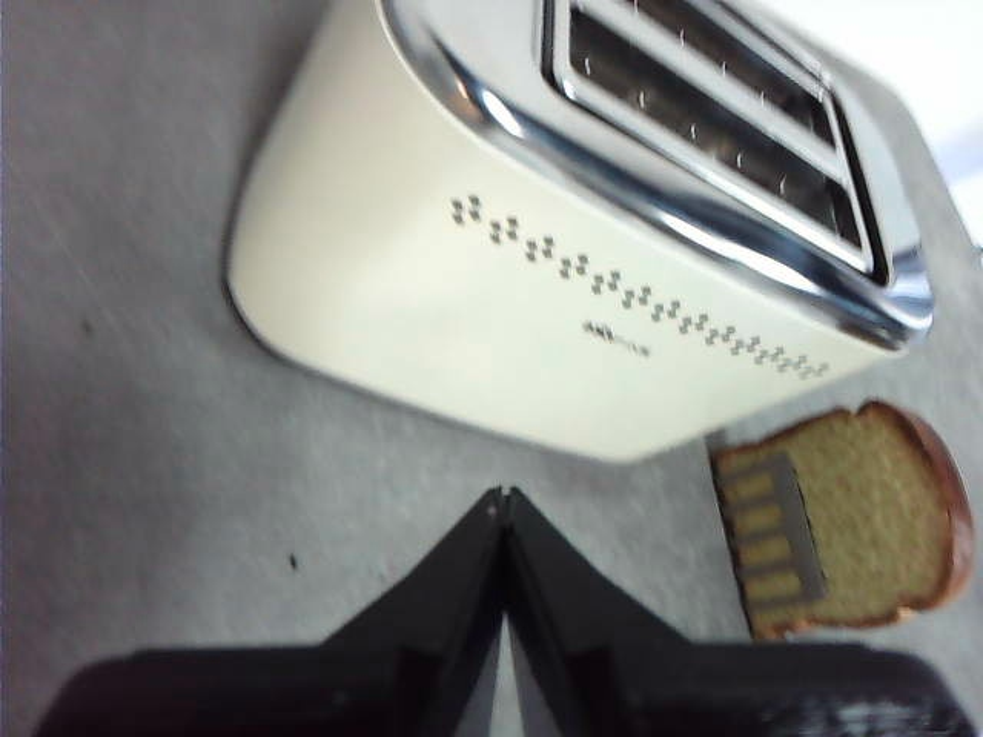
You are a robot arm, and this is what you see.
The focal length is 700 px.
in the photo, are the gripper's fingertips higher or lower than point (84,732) higher
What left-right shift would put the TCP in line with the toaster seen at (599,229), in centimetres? 2.8 centimetres right
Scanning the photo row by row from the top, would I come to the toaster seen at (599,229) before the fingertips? yes
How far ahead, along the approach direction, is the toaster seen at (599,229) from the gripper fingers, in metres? 0.090 metres
